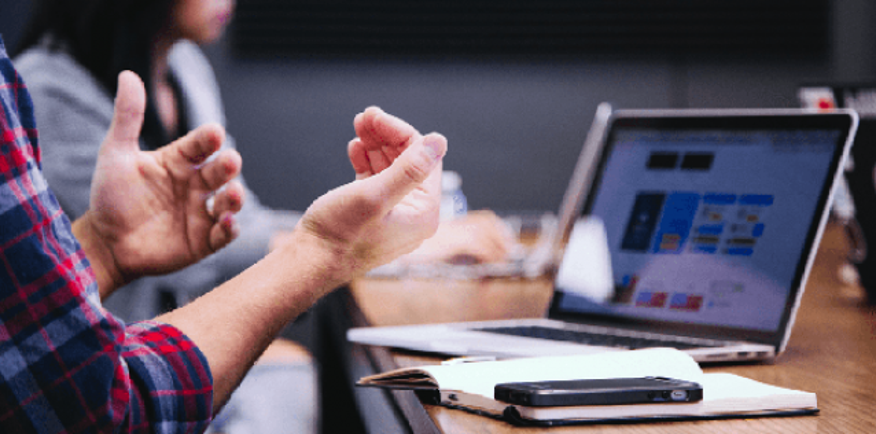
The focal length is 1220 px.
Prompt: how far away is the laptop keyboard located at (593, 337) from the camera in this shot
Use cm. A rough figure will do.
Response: About 97 centimeters from the camera.

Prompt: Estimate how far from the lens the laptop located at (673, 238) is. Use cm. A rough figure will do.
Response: Roughly 101 centimeters from the viewpoint.

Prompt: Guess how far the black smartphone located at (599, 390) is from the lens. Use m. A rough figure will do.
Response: The camera is 0.73 meters from the black smartphone located at (599, 390).

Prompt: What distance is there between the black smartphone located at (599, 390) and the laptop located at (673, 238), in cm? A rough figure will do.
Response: I get 30 centimeters.

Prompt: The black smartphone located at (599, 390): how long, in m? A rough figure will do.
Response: Roughly 0.12 meters.

